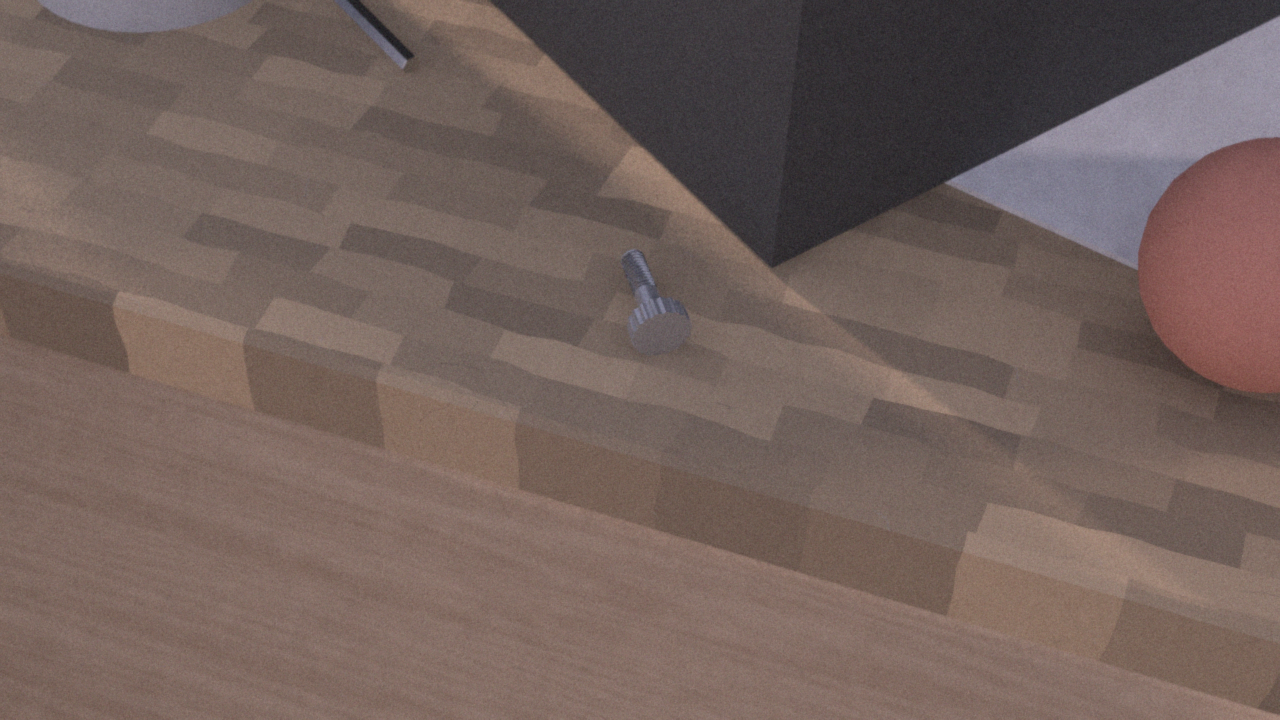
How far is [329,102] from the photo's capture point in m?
0.472

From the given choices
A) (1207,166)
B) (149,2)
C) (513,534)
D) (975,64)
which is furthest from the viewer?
(513,534)

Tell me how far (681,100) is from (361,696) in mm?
724

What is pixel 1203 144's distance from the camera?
467mm

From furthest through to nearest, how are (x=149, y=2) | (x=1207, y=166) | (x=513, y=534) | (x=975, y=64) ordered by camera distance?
(x=513, y=534)
(x=149, y=2)
(x=975, y=64)
(x=1207, y=166)

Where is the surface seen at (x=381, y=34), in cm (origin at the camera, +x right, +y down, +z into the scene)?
(-7.0, -8.9, 48.4)

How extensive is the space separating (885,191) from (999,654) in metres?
0.731

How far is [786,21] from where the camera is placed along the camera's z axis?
0.381m

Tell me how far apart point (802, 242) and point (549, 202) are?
0.065 metres

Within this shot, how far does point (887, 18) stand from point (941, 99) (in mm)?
40

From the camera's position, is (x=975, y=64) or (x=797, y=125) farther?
(x=975, y=64)

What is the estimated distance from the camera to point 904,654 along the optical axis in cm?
111.4

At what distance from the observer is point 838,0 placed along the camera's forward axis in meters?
0.380

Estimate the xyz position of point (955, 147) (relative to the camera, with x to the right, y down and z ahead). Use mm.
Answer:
(79, -53, 447)

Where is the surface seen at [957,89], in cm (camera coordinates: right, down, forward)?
(7.7, -6.5, 43.0)

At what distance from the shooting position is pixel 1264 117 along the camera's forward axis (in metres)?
0.475

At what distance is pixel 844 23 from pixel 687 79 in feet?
0.173

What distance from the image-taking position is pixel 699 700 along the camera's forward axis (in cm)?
108.7

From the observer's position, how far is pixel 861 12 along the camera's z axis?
38.8 centimetres

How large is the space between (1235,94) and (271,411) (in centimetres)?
26.9

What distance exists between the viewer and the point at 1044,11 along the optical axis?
1.415ft

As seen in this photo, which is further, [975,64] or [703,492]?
[975,64]

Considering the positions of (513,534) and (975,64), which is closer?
(975,64)
